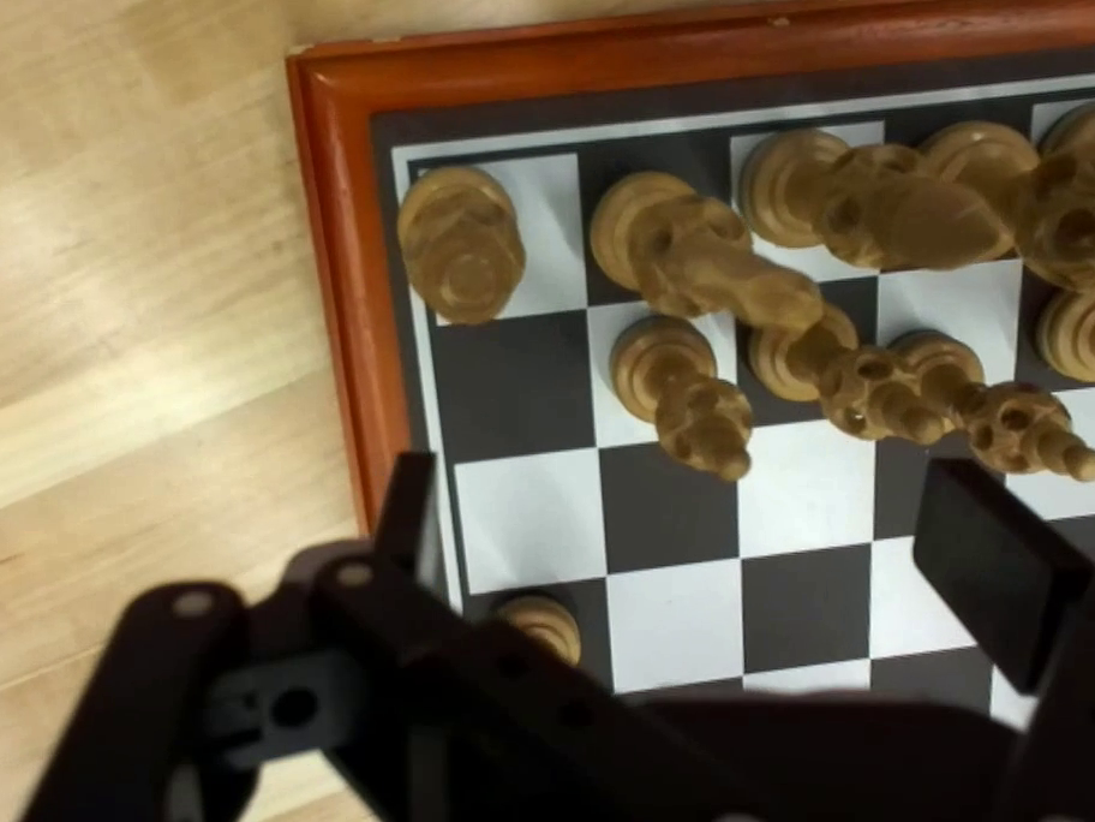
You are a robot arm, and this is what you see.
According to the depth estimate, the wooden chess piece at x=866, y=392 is 19.4 cm from the camera.
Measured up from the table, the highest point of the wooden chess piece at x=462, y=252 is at 9.8 cm.
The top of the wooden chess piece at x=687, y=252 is 11.1 cm above the table.
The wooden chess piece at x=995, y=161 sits 21.9 cm from the camera.
